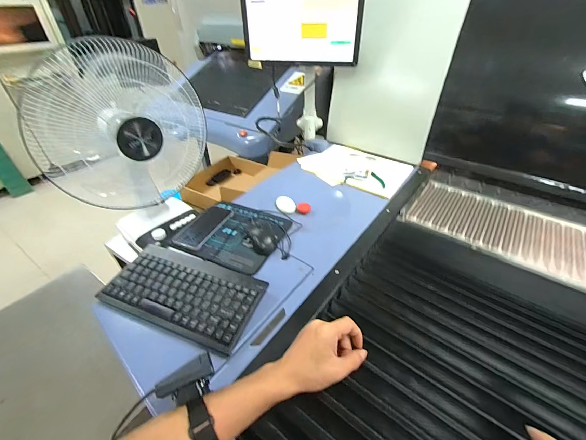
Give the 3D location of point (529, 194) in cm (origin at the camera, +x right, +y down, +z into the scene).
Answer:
(70.2, -7.5, 81.0)

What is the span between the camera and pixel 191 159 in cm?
102.2

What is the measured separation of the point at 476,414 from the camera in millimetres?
393

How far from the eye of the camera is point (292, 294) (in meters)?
0.536

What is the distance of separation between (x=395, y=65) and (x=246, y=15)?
0.510m

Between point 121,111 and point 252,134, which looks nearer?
point 121,111

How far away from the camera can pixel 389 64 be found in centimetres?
92.7

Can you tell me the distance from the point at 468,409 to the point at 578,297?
1.125ft

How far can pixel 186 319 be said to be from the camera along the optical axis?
47.0cm

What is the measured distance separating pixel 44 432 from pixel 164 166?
77.9 centimetres

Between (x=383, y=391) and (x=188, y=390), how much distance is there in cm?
28.5

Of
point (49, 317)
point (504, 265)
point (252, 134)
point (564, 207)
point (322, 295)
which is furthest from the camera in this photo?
point (252, 134)

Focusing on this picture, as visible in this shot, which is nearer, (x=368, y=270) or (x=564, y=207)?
(x=368, y=270)

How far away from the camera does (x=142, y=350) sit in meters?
0.436

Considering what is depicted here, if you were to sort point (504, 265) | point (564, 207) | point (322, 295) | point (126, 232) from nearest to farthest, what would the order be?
point (322, 295) < point (504, 265) < point (564, 207) < point (126, 232)

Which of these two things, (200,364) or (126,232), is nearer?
(200,364)

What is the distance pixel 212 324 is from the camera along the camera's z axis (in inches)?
18.22

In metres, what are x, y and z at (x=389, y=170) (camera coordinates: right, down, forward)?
(0.325, -0.164, 0.914)

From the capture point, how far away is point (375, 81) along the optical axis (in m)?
0.973

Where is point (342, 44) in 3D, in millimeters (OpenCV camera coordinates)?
(155, -548, 854)

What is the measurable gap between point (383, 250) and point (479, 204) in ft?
1.220

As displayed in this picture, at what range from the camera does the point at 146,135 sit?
2.683 ft

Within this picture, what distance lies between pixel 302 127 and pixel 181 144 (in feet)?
1.501
